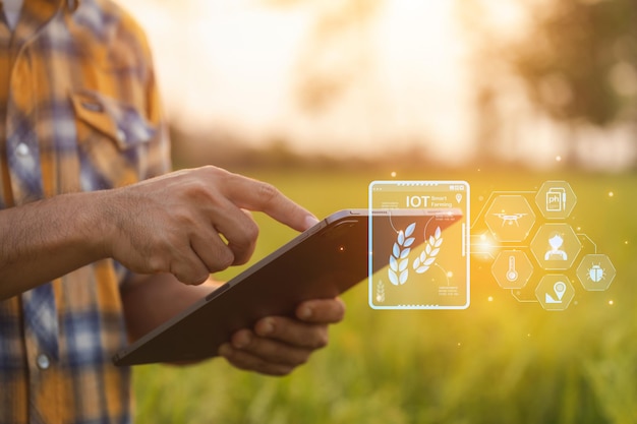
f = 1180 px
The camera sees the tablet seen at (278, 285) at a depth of 0.876 m.
